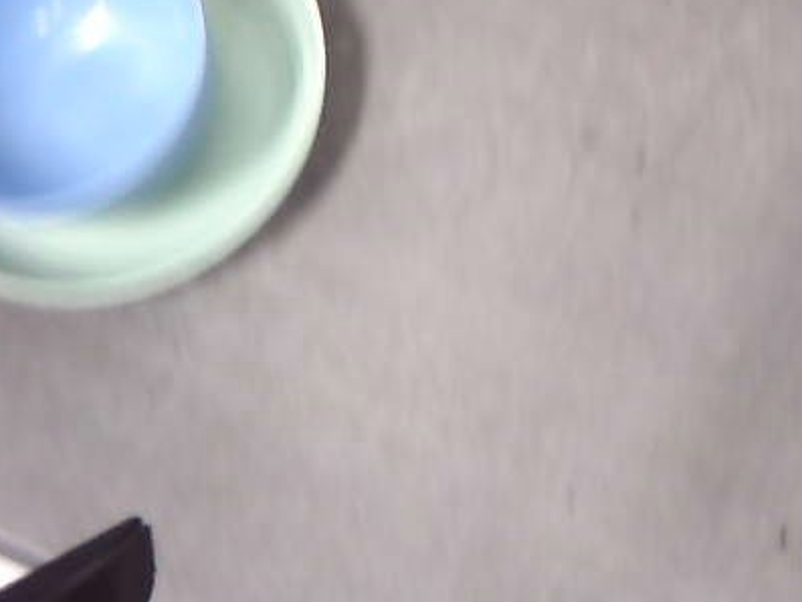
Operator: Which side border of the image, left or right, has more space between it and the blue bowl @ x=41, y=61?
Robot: right
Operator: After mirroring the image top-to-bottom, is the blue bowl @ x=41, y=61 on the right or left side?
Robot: left
